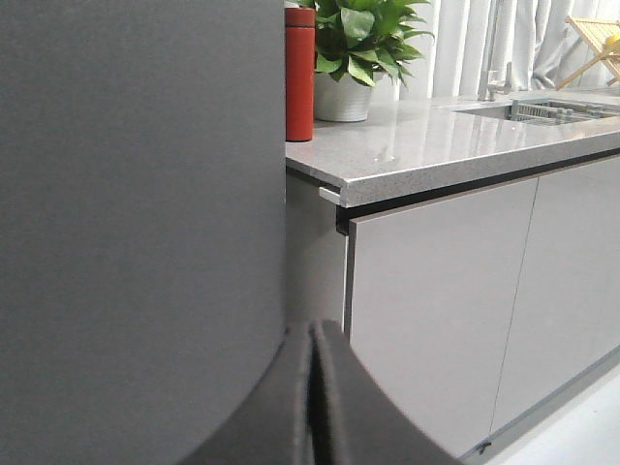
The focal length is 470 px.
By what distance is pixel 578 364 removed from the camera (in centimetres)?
143.9

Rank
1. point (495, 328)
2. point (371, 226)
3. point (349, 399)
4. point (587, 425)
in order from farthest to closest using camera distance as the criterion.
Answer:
point (587, 425)
point (495, 328)
point (371, 226)
point (349, 399)

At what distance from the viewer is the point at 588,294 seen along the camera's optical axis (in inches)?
50.92

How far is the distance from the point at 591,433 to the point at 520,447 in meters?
0.238

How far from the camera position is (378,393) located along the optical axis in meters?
0.081

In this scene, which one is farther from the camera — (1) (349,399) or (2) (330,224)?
(2) (330,224)

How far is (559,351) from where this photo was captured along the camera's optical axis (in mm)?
1307

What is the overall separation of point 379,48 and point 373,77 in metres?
0.071

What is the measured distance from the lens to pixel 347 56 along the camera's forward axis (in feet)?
3.316

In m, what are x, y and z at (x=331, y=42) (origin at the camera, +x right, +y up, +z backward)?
(0.039, 0.392, -1.035)

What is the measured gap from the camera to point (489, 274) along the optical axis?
0.955 meters

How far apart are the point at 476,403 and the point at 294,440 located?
1175 mm

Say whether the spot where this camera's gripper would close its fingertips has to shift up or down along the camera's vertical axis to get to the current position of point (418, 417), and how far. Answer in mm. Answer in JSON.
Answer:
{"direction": "down", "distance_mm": 364}

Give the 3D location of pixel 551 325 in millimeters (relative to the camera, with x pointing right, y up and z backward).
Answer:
(605, -260, -1216)

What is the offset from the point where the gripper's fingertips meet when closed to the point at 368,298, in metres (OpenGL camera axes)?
(0.088, -0.092, -0.653)

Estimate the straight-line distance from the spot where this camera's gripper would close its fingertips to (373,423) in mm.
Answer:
46

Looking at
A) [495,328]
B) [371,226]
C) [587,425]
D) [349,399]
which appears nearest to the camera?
[349,399]

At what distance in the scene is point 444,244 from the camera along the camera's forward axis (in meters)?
0.836

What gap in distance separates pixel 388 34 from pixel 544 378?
3.267 ft

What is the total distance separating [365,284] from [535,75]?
163.0cm

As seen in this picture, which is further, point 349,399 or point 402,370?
point 402,370

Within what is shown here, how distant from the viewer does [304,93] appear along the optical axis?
0.879 m

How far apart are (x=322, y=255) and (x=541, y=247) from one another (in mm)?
554

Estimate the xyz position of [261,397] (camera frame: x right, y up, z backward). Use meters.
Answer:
(-0.009, -0.029, -0.080)

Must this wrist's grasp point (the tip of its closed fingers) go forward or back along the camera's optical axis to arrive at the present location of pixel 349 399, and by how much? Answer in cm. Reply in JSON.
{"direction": "back", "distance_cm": 3.8}

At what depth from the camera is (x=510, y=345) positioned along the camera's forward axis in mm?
1116

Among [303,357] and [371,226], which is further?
[371,226]
